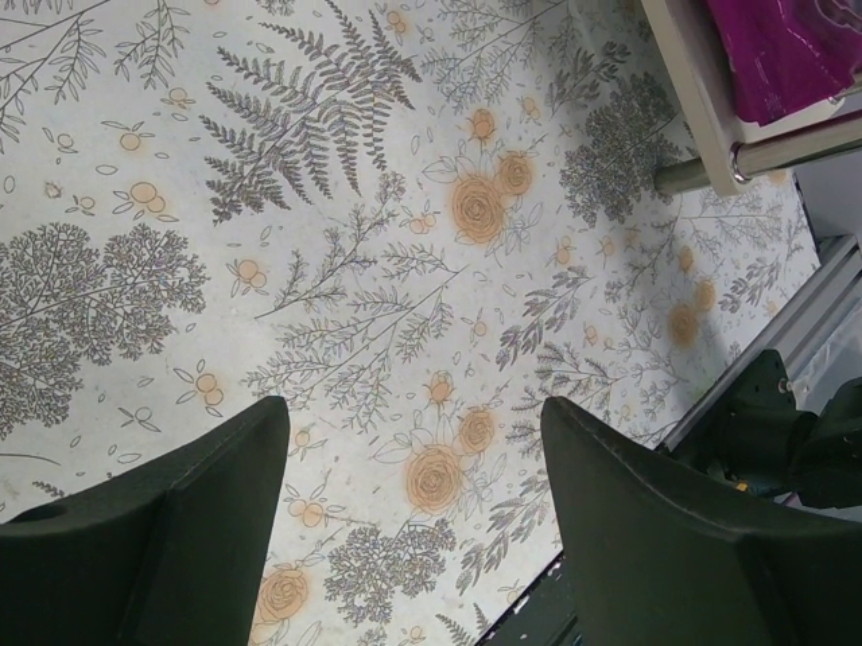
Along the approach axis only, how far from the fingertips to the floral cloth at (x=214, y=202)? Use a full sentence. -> Counting only the direction the gripper points, the floral cloth is ahead of the jaw tips by 0.153 meters.
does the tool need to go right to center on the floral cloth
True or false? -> False.
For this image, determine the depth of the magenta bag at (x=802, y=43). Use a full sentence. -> The photo places the magenta bag at a depth of 0.346 meters.
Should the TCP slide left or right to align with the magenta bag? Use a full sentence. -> The side of the gripper that the magenta bag is on is the right.
